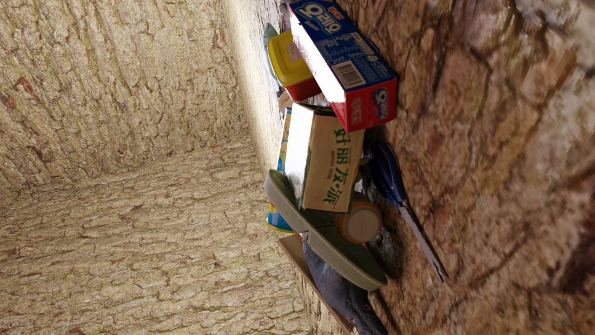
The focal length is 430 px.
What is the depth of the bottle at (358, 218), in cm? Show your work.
Opposite edges: (373, 203), (343, 238)
Physical size parallel to the image plane ≈ 6.5 cm
Apparent size = √((373 − 343)² + (238 − 203)²) = 46 px
Depth = focal length × physical size ÷ apparent size = 430 × 6.5 ÷ 46 = 60.8 cm
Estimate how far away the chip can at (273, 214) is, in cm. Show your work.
Opposite edges: (286, 107), (289, 233)
Physical size parallel to the image plane ≈ 22.0 cm
Apparent size = √((289 − 286)² + (233 − 107)²) = 126 px
Depth = focal length × physical size ÷ apparent size = 430 × 22.0 ÷ 126 = 75.1 cm
